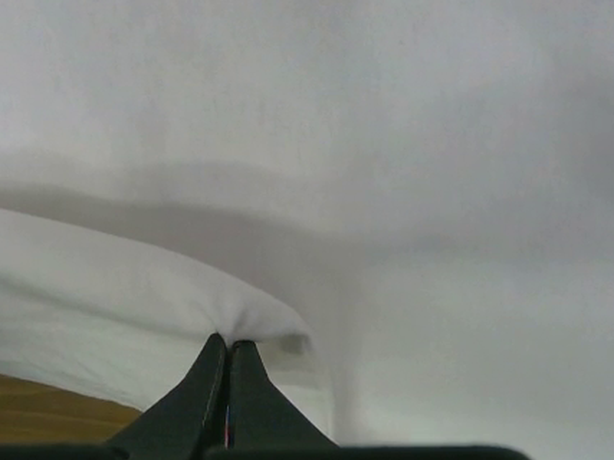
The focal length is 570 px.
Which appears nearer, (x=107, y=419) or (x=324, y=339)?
(x=324, y=339)

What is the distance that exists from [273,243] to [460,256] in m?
0.057

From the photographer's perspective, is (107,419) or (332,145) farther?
(107,419)

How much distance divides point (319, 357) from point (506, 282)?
2.53 inches

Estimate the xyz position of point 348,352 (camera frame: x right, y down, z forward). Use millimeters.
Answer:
(14, 42, 192)

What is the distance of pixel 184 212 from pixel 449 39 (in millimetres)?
93

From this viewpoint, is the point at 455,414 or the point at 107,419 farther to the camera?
the point at 107,419

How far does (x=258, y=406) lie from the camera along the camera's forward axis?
0.093 meters

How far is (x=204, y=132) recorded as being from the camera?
0.558 feet

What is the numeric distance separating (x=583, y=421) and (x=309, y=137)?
12.6 cm

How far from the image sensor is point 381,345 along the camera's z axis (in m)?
0.188

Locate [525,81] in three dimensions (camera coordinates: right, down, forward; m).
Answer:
(0.054, -0.036, 0.147)

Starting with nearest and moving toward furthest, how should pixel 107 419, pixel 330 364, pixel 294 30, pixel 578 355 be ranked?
pixel 294 30, pixel 578 355, pixel 330 364, pixel 107 419

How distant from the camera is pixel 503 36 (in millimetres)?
144

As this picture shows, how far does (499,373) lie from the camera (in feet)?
0.601

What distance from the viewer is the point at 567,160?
0.153 m

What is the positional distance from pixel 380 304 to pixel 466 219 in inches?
1.51

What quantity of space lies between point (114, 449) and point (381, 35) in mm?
119

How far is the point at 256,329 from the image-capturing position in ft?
0.513

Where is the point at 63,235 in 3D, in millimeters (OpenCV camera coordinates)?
(-83, 2, 187)

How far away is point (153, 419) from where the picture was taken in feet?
0.284

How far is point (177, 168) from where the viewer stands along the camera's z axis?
0.177 metres

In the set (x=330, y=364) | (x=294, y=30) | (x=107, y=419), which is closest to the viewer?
(x=294, y=30)
